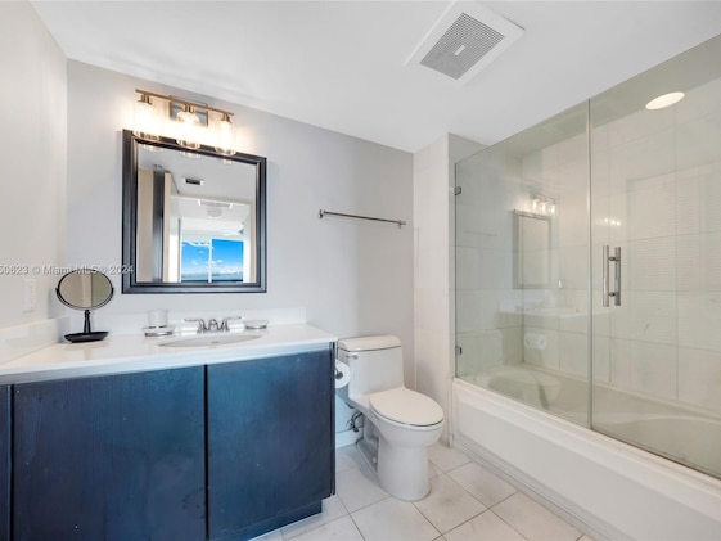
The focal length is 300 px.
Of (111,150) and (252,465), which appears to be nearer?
(252,465)

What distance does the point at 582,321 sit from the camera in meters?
1.88

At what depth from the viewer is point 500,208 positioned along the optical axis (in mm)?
2176

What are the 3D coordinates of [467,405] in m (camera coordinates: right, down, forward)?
(0.70, 0.87, 1.87)

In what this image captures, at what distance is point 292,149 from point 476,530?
2.27m

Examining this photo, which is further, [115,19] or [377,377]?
[377,377]

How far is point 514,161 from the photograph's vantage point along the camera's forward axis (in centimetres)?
211

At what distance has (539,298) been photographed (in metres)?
2.11

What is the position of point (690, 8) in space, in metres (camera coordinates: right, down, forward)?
(1.26, -0.99, 1.03)

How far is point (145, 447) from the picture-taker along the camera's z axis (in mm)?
1125

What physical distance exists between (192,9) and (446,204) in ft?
5.30

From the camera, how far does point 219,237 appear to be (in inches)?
68.6

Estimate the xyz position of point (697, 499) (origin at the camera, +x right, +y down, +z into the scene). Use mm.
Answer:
(1195, 809, 961)

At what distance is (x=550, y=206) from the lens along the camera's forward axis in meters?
2.08

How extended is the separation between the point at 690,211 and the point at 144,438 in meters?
2.73

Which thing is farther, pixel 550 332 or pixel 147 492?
pixel 550 332

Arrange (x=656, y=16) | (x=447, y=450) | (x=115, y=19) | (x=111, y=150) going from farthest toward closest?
(x=447, y=450), (x=111, y=150), (x=115, y=19), (x=656, y=16)

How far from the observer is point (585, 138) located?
1.77 metres

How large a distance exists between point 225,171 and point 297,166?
42 centimetres

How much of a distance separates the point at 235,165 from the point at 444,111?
1.29m

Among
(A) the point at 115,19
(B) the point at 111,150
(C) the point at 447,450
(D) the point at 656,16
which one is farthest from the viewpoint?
(C) the point at 447,450

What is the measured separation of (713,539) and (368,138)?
2.50 metres

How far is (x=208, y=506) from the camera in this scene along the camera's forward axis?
1220mm
